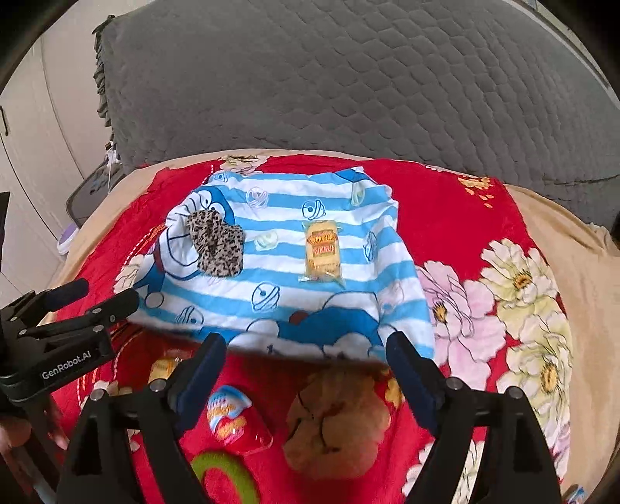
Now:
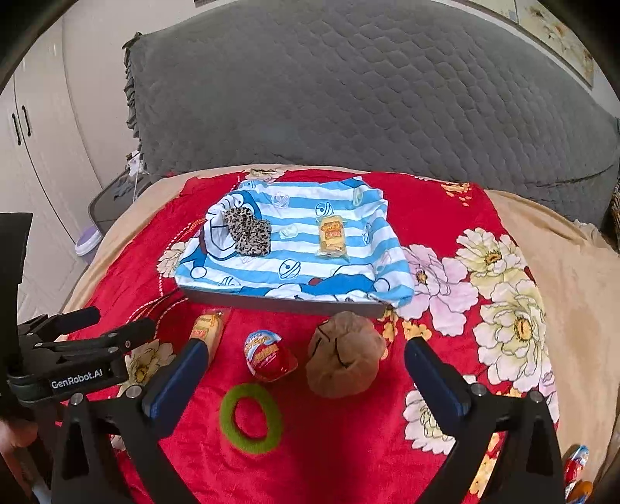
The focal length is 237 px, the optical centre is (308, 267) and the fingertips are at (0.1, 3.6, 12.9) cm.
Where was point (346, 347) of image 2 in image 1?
[334, 429]
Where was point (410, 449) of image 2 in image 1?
out of view
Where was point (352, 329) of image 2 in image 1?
[343, 404]
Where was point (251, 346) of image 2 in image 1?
[213, 416]
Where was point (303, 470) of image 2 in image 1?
out of view
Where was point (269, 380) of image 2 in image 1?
[240, 453]
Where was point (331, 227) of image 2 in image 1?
[321, 239]
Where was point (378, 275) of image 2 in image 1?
[385, 318]
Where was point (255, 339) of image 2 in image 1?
[217, 406]
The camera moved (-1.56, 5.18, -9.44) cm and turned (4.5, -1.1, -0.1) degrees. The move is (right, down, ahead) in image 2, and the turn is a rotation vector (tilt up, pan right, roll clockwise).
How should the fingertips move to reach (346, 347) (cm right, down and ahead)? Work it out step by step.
Same point in image 1: (334, 429)
Lens distortion: too large to triangulate
Estimated depth ≈ 22.7 cm
Right of the camera ≈ 3.8 cm
Down from the camera ≈ 8.1 cm
From the fingertips = (right, down, depth) - fingertips = (3.8, 8.1, 22.7) - (0.1, 3.6, 12.9) = (3.7, 4.5, 9.8) cm
Is that point where the fingertips would close? no
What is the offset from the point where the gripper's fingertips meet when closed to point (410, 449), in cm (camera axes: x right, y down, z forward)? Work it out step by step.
Same point in image 1: out of view, so can't triangulate
Estimated depth ≈ 17.3 cm
Right of the camera ≈ 10.5 cm
Down from the camera ≈ 18.7 cm
From the fingertips = (right, down, depth) - fingertips = (10.5, 18.7, 17.3) - (0.1, 3.6, 12.9) = (10.4, 15.1, 4.4) cm
Is that point where the fingertips would close? no
